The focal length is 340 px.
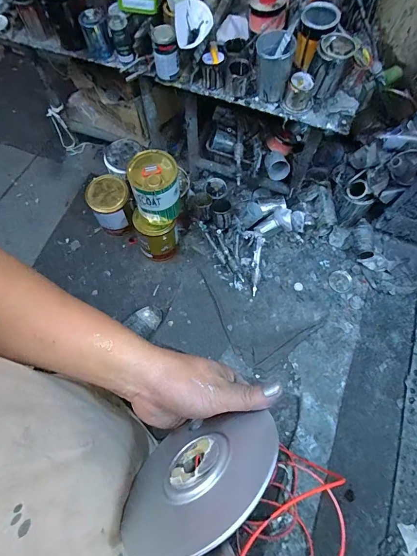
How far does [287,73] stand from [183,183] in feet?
1.755

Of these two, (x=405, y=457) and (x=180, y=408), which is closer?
(x=180, y=408)

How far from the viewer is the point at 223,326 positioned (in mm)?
1337

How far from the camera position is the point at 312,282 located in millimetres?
1395

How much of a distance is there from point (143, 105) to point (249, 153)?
17.51 inches

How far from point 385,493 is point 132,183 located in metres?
1.299

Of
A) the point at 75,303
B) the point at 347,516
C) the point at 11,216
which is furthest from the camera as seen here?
the point at 11,216

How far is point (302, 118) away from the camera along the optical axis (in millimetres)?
999

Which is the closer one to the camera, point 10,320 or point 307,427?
point 10,320

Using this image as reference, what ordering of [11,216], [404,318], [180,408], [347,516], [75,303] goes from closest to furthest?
[180,408], [75,303], [347,516], [404,318], [11,216]

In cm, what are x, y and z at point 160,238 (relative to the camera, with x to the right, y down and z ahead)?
(-17.9, -14.7, 126.3)

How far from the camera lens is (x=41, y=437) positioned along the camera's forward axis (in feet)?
0.773

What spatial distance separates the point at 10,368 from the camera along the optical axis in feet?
0.883

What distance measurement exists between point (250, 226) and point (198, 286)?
0.326 meters

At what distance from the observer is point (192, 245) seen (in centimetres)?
142.6

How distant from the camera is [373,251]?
1.358m

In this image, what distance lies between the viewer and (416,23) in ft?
3.605

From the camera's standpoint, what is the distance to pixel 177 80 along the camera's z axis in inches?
40.37

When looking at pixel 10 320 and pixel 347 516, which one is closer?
pixel 10 320

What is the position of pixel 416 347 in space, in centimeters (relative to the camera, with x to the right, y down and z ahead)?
(78.2, 26.0, 128.3)

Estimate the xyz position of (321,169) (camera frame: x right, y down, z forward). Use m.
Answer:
(0.459, -0.440, 1.375)

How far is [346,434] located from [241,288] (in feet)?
2.100

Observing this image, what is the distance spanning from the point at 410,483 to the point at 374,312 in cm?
58.7
